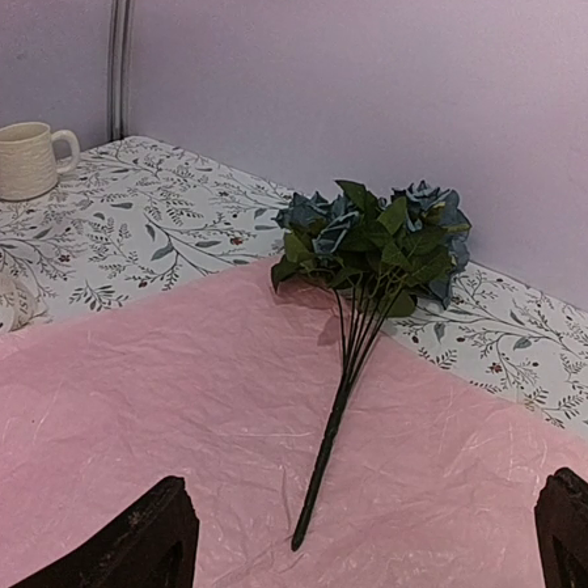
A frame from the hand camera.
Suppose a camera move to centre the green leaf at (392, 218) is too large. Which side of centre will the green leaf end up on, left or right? left
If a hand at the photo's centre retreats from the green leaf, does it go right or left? left
